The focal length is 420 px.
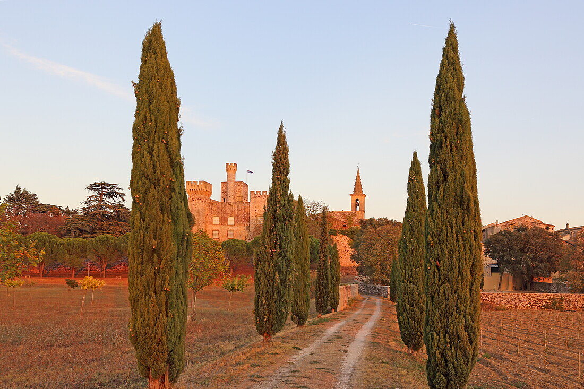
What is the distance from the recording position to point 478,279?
9930 mm

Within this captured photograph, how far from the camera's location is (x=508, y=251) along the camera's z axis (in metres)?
52.4

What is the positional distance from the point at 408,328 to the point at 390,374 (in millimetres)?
4525

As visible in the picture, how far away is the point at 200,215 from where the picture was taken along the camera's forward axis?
257 feet

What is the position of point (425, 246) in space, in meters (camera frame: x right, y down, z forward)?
(3.40, 1.33, 10.65)

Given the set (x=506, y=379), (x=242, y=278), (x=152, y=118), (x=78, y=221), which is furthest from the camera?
(x=78, y=221)

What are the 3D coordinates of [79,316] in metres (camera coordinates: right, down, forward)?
(-12.16, 6.99, 23.89)

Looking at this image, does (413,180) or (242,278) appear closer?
(413,180)

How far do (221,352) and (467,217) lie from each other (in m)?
9.70

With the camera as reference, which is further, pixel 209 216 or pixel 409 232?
pixel 209 216

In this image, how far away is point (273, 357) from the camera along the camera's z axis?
12.7 metres

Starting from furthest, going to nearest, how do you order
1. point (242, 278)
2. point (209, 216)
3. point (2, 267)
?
point (209, 216) → point (242, 278) → point (2, 267)

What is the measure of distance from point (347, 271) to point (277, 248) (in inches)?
2559

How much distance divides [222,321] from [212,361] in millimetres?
12340

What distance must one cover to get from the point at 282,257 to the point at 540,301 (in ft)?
115

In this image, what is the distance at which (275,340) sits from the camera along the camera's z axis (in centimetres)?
1588

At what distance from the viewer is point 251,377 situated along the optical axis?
1048cm

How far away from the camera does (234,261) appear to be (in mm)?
59781

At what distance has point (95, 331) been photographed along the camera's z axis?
61.6ft

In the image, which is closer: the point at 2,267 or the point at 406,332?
the point at 2,267

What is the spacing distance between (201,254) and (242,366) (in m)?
16.8

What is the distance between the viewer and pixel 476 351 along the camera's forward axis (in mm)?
9773

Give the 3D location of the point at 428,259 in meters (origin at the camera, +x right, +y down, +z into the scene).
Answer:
(3.41, 1.63, 10.45)
